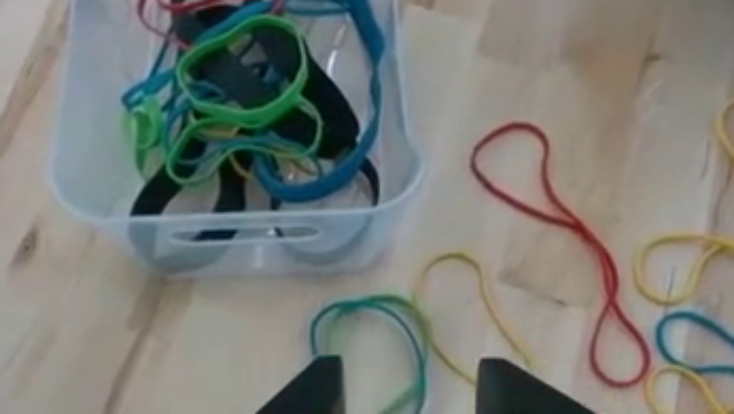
[INFO] depth of point <715, 41>: 0.39 meters
[INFO] depth of point <444, 54>: 0.38 meters
[INFO] depth of point <561, 11>: 0.39 meters
